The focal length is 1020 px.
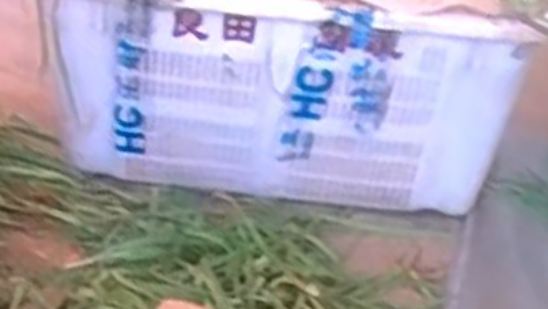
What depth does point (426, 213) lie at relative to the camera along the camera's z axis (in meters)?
1.564

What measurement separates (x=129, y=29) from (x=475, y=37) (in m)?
0.439

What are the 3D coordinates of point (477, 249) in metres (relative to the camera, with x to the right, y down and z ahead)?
(0.289, 0.135, 1.489)

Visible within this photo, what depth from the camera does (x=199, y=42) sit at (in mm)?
1325

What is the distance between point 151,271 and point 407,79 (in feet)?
1.372

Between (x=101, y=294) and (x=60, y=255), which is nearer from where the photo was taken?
(x=101, y=294)

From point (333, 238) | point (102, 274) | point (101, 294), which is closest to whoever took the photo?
point (101, 294)

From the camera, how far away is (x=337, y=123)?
141.0 centimetres

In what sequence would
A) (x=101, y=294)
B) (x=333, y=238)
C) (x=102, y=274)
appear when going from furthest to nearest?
(x=333, y=238)
(x=102, y=274)
(x=101, y=294)

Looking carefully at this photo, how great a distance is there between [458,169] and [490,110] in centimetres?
11.2

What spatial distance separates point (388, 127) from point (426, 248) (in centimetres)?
20.4

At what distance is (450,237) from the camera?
152.6 cm

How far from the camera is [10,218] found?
54.03 inches

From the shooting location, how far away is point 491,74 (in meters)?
1.346

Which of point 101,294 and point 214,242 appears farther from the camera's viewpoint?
point 214,242

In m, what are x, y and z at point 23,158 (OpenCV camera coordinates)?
(-0.379, 0.007, 1.524)

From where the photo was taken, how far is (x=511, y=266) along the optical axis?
145.2 cm

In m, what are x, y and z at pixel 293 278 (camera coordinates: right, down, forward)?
(0.025, 0.164, 1.371)

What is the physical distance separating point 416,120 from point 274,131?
195 millimetres

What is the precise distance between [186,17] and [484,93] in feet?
1.332

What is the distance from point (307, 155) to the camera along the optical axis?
1.452 metres

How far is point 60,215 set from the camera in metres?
1.423
